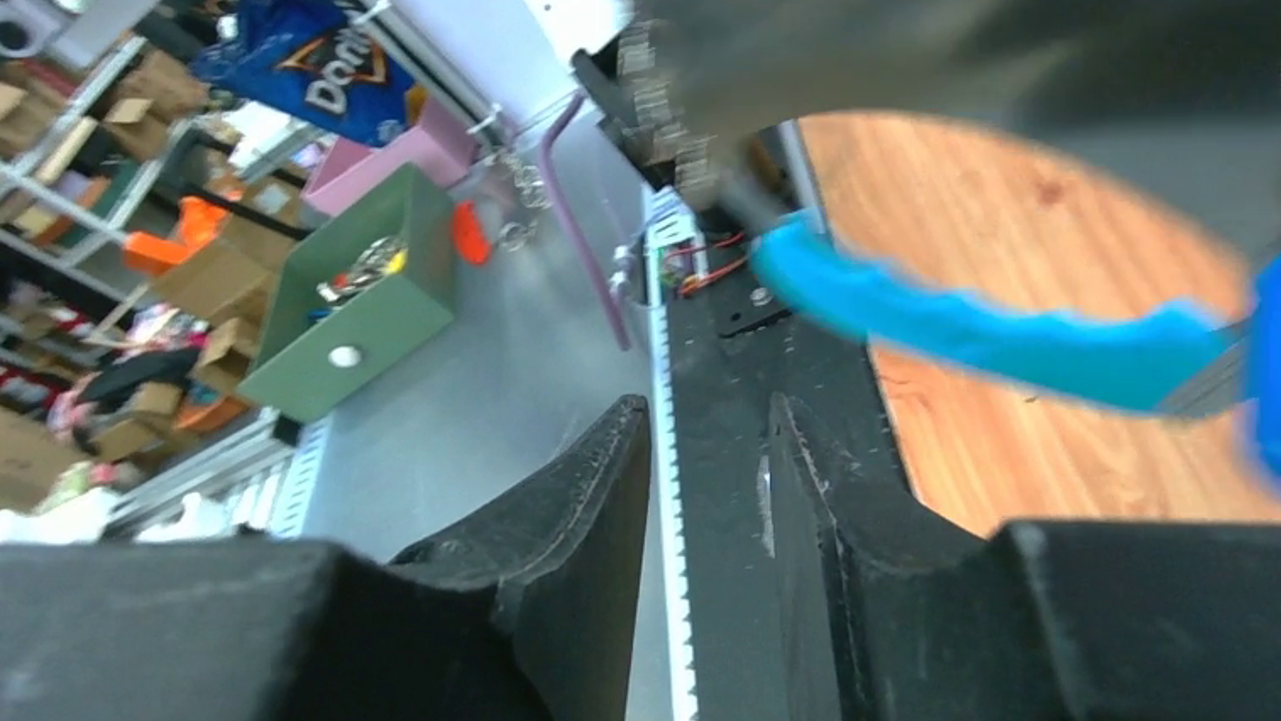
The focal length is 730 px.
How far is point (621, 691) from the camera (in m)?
0.11
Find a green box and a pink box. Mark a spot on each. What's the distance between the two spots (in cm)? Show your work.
Green box: at (396, 315), depth ≈ 59.7 cm
Pink box: at (435, 146), depth ≈ 73.0 cm
Offset in the image plane ≈ 17.3 cm
Depth offset = 73.0 − 59.7 = 13.3 cm
Distance = √(offset in the image plane² + depth offset²) = √(17.3² + 13.3²) = 21.8 cm
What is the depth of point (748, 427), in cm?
39.1
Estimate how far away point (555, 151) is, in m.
0.69
